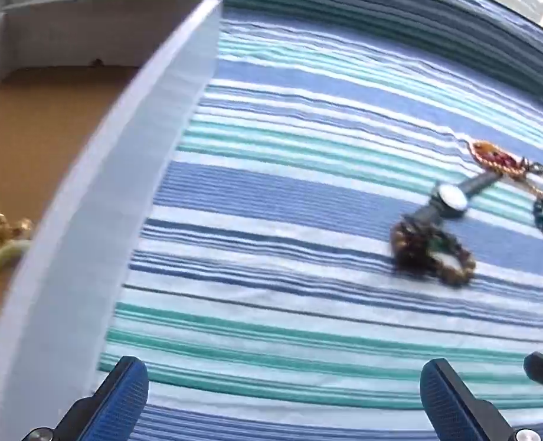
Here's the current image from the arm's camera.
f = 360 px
How far away does the white box at x=119, y=201 sit from the point where this was shot (m)? No need to be exact.
0.21 m
Camera distance of point x=386, y=277 (m)? No need to be exact.
0.27 m
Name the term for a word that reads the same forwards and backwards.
A palindrome
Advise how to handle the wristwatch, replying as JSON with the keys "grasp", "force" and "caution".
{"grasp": "pinch across the dark strap", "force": "gentle", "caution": "avoid pressing on the watch face or snagging the jewellery next to it"}
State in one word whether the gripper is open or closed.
Open
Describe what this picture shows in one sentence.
A gripper hovers over a blue, green and white striped cloth with a wristwatch, a beaded bracelet and other jewellery on it, beside the pale wall of an open box.
